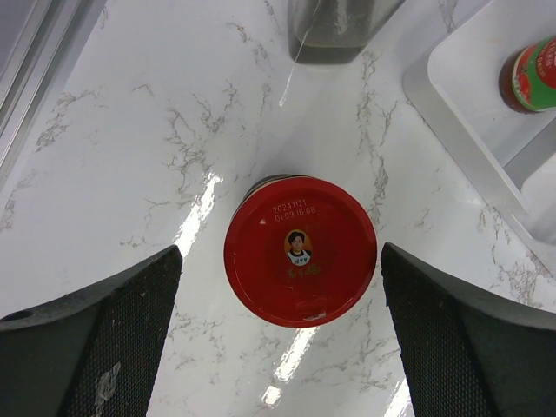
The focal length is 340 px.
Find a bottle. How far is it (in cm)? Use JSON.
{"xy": [527, 74], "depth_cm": 24.7}
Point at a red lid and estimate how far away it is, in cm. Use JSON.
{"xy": [300, 247], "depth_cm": 14.2}
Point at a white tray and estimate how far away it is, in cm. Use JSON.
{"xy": [502, 148], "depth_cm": 28.1}
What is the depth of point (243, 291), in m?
0.143
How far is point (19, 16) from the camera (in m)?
0.251
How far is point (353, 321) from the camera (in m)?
0.292
